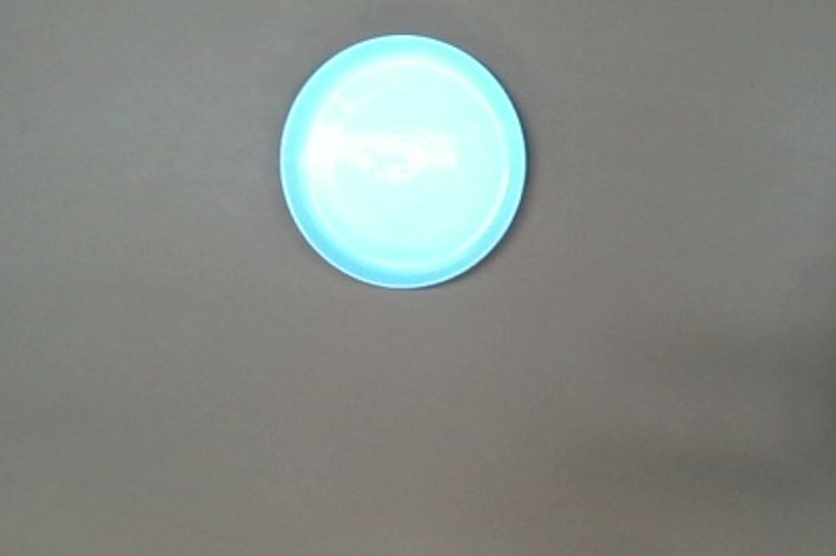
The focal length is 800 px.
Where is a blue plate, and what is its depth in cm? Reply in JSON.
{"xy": [402, 145], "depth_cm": 60.4}
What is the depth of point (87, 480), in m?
0.681
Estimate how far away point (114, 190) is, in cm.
63.4
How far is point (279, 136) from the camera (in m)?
0.616
